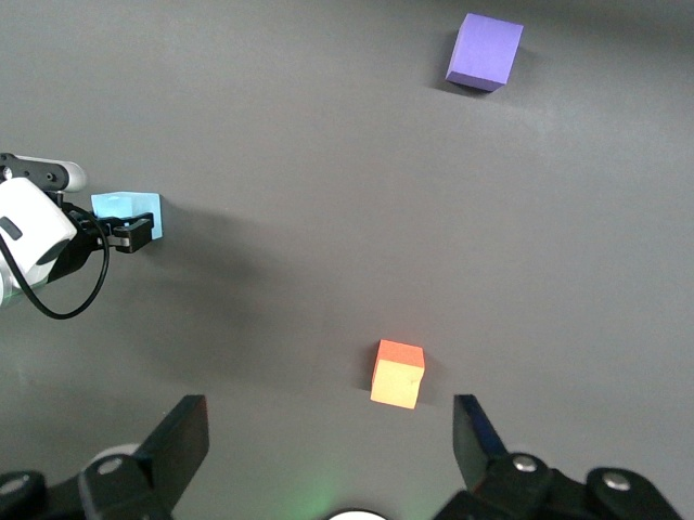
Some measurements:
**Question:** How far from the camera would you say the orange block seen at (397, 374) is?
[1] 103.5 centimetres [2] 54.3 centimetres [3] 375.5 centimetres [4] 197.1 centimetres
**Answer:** 2

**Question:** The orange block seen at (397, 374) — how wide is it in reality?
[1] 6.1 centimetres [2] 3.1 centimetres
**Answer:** 1

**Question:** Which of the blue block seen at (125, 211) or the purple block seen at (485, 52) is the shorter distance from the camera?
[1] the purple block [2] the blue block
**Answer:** 1

